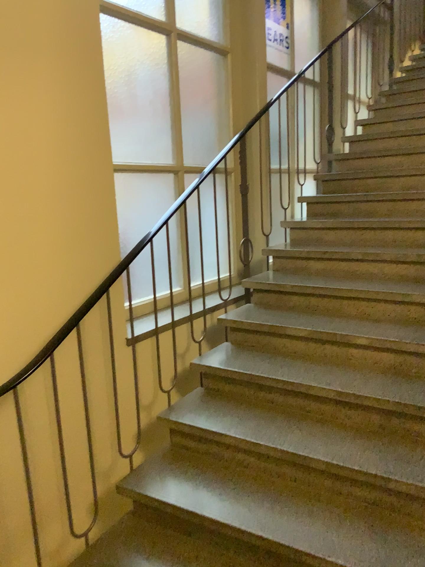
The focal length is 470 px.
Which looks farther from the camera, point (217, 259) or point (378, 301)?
point (217, 259)

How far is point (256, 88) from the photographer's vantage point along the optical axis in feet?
11.5

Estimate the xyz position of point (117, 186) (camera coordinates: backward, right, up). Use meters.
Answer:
(-2.64, -0.53, 0.51)

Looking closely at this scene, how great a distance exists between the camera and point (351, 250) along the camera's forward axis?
310cm

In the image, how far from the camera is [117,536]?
1.93 m

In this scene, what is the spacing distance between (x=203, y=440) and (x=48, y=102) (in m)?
1.65

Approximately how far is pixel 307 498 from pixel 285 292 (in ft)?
4.23

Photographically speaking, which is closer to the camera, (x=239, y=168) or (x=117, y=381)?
(x=117, y=381)

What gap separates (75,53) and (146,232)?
105 cm

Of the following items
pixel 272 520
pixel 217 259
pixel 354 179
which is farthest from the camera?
pixel 354 179

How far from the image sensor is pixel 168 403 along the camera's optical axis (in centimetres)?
281

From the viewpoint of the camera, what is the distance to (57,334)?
206 cm

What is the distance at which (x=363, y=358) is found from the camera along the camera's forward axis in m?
2.33

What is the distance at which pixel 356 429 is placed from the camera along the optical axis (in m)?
2.05

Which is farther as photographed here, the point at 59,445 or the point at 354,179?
the point at 354,179

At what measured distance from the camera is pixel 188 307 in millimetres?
2660

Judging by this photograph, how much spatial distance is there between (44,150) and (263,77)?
216 cm

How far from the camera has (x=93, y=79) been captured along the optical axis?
215 centimetres

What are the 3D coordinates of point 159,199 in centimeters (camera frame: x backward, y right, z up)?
(-297, -33, 49)

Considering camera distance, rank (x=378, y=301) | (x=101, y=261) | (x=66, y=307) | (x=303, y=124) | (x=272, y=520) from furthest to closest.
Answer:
(x=303, y=124)
(x=378, y=301)
(x=101, y=261)
(x=66, y=307)
(x=272, y=520)

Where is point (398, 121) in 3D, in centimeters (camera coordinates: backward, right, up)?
(-424, 169, 140)

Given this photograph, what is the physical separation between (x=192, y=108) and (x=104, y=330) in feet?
6.38

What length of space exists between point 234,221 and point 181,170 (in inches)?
19.9
